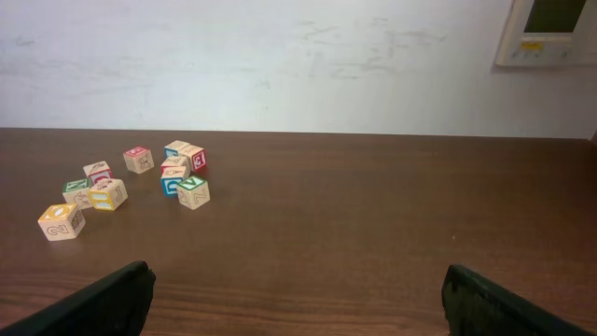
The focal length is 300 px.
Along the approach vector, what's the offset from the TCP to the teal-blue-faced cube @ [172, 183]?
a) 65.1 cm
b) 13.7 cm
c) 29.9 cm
c)
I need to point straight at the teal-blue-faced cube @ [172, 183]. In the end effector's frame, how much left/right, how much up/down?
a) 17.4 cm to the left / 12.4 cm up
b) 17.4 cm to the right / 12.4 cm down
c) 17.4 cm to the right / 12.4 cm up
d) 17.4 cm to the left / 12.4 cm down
d)
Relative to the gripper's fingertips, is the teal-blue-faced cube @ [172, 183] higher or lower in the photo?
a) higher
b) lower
a)
